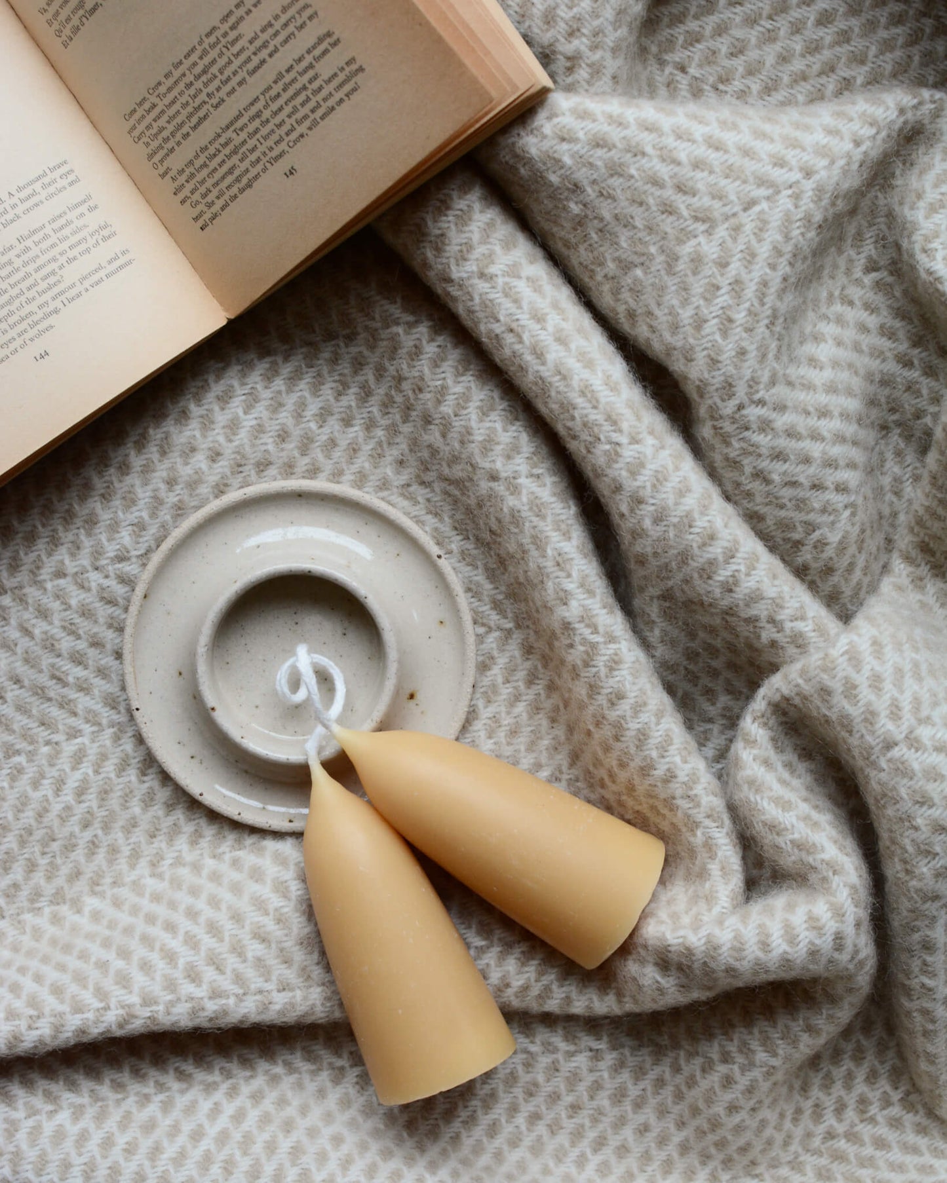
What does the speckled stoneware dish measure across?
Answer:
Around 10.6 cm, I'd say.
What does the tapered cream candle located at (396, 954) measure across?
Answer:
Around 3.6 cm, I'd say.
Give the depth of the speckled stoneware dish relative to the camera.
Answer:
Approximately 48.0 cm.
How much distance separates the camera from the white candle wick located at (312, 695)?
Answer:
About 45.2 cm from the camera.
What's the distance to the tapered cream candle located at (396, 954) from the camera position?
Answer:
Close to 43.1 cm.
